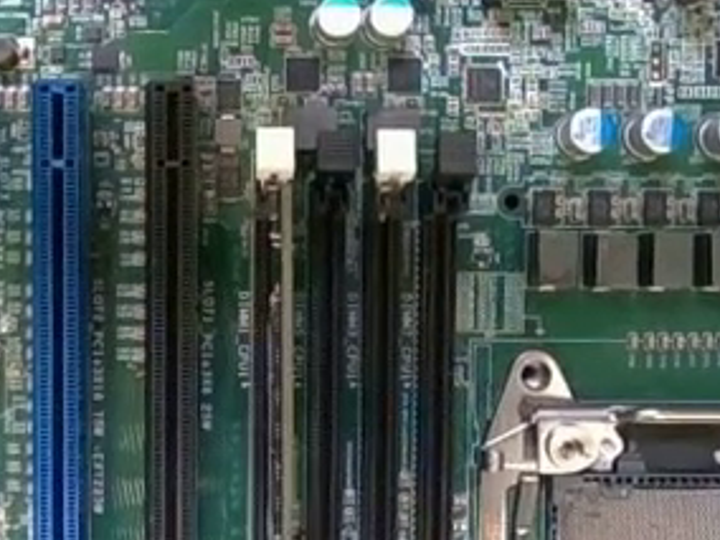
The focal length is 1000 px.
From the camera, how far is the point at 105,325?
0.602ft

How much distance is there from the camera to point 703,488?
0.196 meters

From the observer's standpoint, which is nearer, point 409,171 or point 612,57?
point 409,171

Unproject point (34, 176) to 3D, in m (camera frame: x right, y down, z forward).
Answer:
(-0.059, -0.017, 0.176)

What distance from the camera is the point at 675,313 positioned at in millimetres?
197

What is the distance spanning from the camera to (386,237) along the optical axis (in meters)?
0.186

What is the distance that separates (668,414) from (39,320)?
11.7cm

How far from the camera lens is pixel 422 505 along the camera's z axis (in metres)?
0.189

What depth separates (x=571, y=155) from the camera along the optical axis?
0.637 feet

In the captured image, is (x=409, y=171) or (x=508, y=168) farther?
(x=508, y=168)

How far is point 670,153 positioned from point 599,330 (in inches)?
1.40

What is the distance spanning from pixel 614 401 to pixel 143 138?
0.332 feet

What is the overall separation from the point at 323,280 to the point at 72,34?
0.216 feet

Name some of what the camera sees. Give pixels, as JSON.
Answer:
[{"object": "ram", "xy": [287, 432]}]

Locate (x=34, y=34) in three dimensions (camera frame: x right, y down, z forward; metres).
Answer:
(-0.061, -0.044, 0.182)

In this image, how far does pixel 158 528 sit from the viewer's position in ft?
0.585

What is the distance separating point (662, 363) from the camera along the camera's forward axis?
0.645 feet
